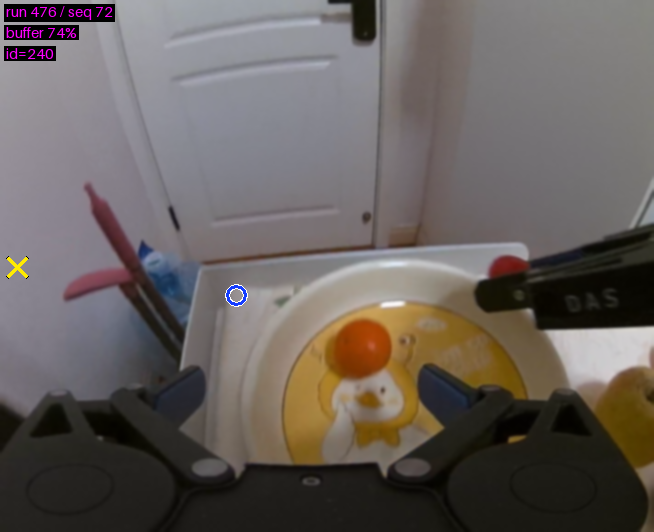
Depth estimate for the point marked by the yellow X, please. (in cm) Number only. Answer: 45.1
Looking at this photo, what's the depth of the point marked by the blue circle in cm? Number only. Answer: 25.1
